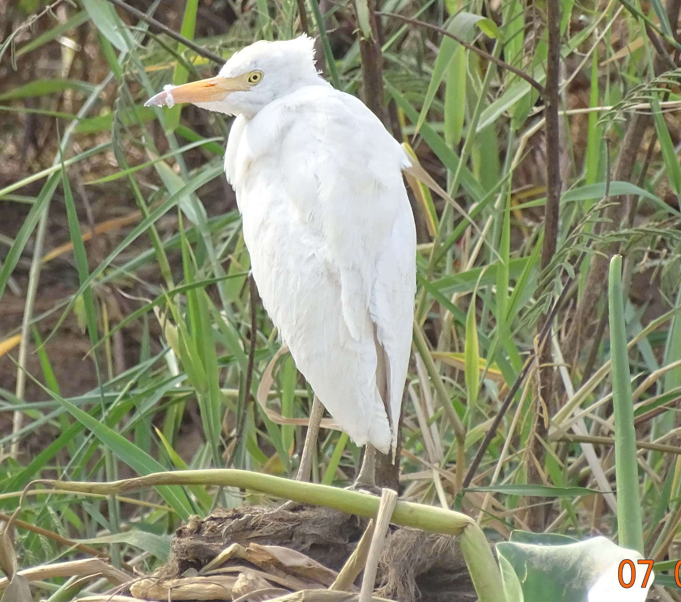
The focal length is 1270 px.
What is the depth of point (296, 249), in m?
0.902
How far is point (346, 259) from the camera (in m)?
0.891
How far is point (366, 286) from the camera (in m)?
0.888
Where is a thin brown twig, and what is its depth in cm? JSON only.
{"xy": [520, 377], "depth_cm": 90.6}
